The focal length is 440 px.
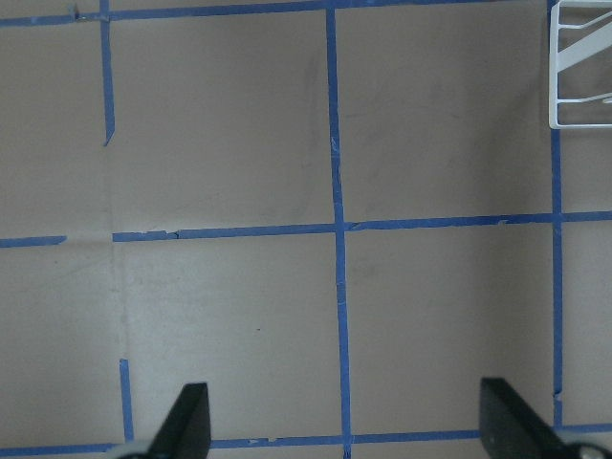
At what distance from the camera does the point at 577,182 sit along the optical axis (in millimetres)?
483

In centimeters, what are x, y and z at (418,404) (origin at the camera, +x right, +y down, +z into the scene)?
(12.4, 19.6, 49.8)

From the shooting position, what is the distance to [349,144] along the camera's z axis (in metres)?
0.48

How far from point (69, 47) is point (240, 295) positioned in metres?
0.33

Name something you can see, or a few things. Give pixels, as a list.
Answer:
- rack [583, 67]

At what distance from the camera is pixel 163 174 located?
1.596 ft

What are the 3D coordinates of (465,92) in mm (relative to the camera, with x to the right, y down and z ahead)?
(169, -148, 479)

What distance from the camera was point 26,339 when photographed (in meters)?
0.50

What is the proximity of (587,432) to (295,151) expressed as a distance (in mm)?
455

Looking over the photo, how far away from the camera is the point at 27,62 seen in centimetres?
48.0

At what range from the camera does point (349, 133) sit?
1.582 ft

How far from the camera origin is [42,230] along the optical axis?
0.49m

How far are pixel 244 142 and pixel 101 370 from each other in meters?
0.30

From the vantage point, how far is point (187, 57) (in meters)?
0.48

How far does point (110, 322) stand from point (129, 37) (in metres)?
0.31
